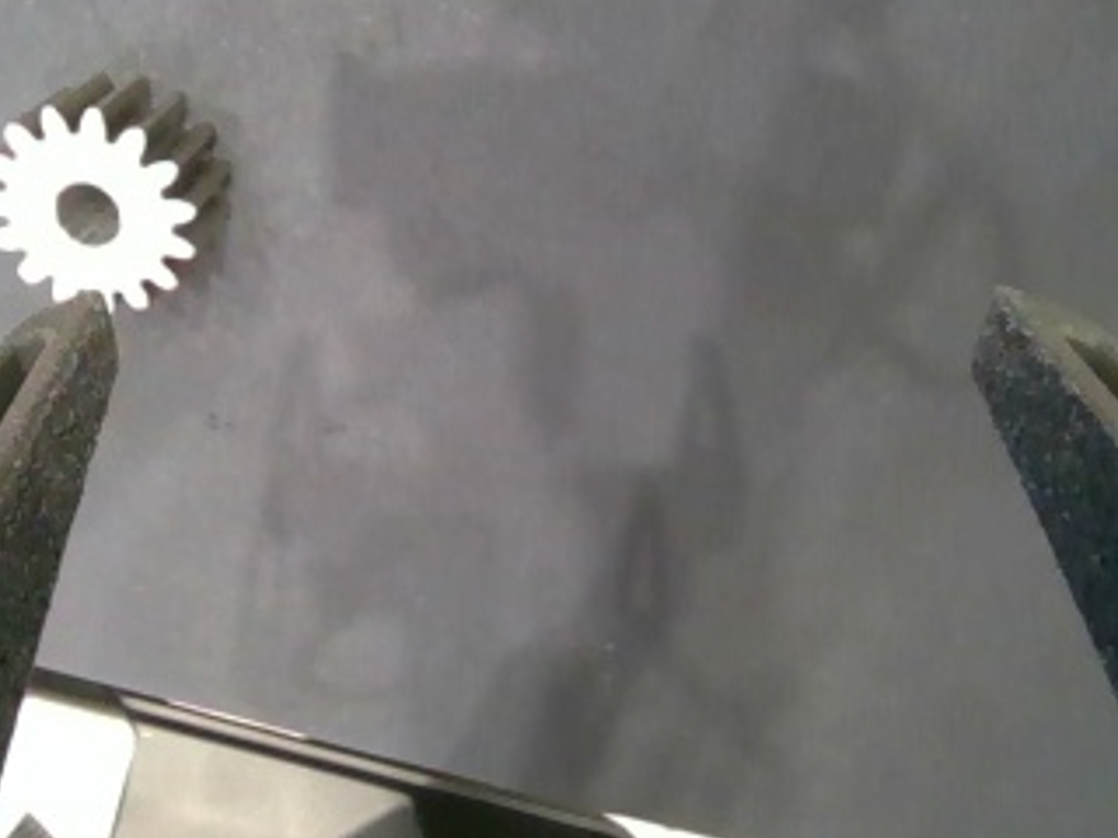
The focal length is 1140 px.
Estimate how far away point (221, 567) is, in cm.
34.2
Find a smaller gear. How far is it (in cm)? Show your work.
Position in the image: (113, 172)
Edge pixels: (7, 129), (197, 248)
Apparent span = √((197 − 7)² + (248 − 129)²) = 224 px
Physical span ≈ 4.8 cm
Distance from the camera = focal length × physical span ÷ apparent span = 1140 × 4.8 ÷ 224 = 24.4 cm
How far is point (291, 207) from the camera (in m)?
0.282
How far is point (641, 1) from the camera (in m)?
0.248
